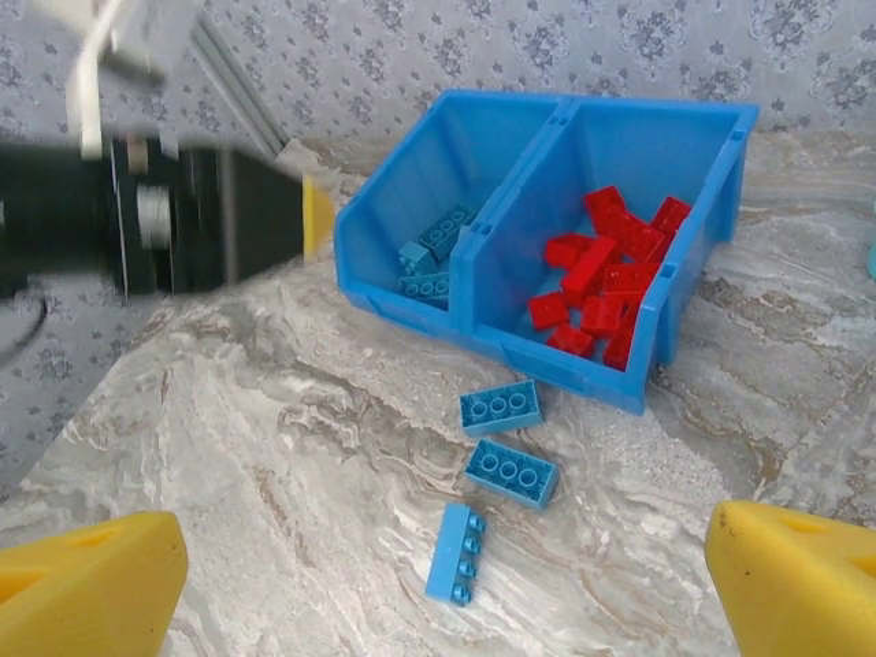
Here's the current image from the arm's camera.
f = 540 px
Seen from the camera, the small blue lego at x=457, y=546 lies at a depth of 0.372 m.
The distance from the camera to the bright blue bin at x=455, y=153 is 0.595 m.
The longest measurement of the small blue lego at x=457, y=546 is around 0.062 m.
